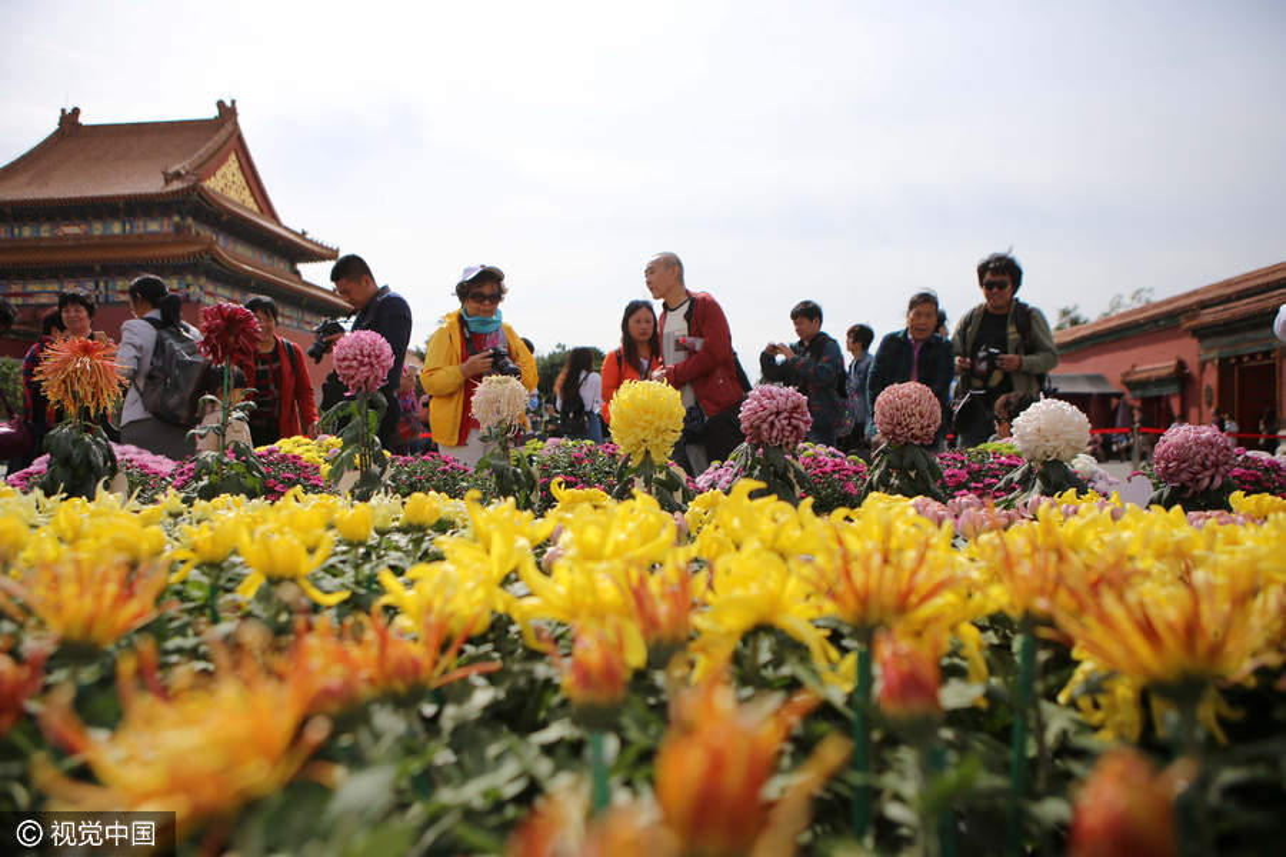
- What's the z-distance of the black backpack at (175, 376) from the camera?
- Approximately 13.2 feet.
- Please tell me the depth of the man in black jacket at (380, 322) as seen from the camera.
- Roughly 13.1 feet.
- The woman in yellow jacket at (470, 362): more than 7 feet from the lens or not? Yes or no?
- yes
